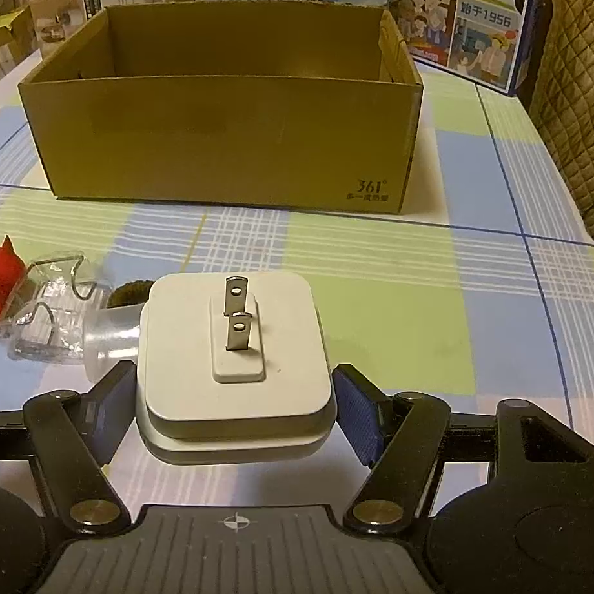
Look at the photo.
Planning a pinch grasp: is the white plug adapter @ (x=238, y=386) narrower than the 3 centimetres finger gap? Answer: No.
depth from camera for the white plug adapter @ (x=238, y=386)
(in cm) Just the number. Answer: 12.0
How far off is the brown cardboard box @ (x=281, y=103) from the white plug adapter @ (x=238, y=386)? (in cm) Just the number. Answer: 27.5
